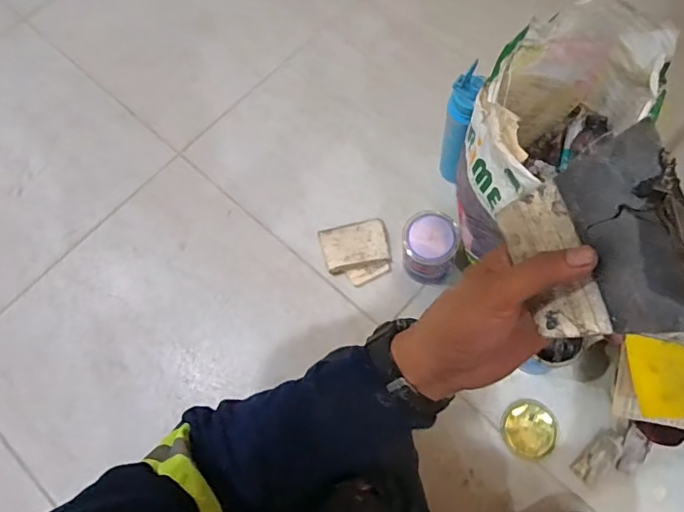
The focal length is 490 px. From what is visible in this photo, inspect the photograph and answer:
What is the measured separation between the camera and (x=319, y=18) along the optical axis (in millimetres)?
1252

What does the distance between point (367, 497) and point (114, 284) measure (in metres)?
0.804

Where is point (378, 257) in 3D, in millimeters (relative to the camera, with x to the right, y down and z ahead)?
(75, 4, 974)

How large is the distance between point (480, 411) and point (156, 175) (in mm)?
840

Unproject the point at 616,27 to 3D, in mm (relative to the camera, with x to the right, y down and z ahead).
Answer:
(369, -307, 621)

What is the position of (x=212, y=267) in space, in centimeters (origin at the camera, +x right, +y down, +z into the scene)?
(-26.1, 2.3, 103.0)

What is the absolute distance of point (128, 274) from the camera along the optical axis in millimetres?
1042

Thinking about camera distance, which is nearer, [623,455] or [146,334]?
[623,455]

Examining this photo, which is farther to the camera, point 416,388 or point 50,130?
point 50,130

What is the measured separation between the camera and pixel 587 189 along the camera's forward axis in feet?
0.853

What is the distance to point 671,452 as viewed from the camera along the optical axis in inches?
30.16

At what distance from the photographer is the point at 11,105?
3.937 feet

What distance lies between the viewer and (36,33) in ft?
4.292

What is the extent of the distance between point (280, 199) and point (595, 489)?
2.660 feet

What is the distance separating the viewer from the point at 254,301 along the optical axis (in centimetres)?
98.6

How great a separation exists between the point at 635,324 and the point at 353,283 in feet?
2.394

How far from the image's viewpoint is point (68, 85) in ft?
4.044

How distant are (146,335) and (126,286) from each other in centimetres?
11.7

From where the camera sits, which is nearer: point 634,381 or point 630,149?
point 630,149

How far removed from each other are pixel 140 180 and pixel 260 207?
28.3 centimetres

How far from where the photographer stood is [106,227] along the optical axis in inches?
42.55

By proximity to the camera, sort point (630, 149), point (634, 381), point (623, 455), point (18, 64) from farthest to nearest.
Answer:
point (18, 64) > point (623, 455) > point (634, 381) > point (630, 149)

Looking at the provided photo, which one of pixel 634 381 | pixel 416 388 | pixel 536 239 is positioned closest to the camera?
pixel 536 239
